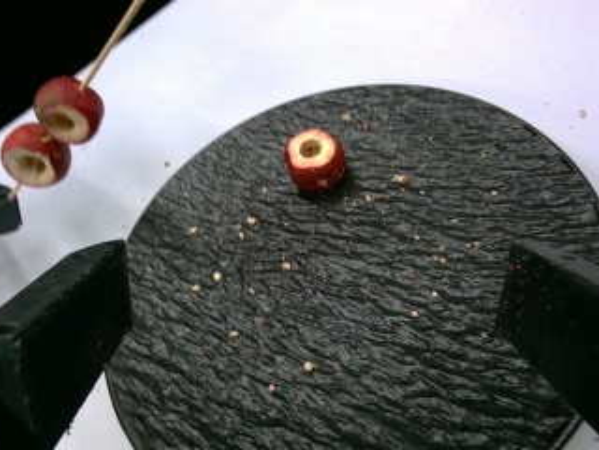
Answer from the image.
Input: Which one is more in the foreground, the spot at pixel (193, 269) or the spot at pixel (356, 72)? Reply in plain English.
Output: The closer one is the spot at pixel (193, 269).
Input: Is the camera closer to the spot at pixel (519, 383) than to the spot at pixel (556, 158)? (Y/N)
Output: Y
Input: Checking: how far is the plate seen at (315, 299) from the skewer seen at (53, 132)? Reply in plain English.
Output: 5.6 in
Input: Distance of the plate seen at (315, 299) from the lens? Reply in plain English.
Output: That's 6.9 in.
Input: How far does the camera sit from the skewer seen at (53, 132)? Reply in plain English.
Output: The skewer seen at (53, 132) sits about 7.1 in away.
